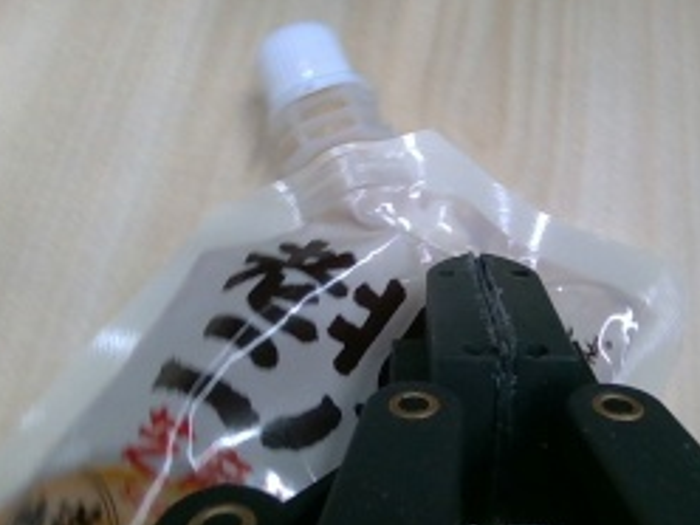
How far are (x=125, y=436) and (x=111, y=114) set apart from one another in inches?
2.75

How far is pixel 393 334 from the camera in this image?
3.42 inches

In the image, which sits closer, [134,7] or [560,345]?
[560,345]

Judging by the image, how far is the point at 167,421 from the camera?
9.3 centimetres

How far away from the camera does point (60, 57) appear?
0.452 feet

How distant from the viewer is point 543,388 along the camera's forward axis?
0.07 metres

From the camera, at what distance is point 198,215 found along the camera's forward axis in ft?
0.41

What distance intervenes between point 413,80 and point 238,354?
0.08 m

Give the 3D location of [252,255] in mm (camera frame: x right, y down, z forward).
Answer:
(-14, -1, 95)

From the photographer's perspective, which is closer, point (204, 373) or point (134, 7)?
point (204, 373)

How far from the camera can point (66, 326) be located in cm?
11.5

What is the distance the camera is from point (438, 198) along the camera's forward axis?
0.321 ft

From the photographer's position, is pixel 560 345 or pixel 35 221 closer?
pixel 560 345

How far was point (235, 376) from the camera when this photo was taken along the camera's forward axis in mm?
95

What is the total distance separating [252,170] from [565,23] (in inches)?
3.36

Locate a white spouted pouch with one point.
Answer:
(292,340)

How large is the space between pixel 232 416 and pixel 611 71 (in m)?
0.12

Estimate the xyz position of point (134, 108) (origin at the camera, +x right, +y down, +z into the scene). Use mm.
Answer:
(-44, -32, 133)
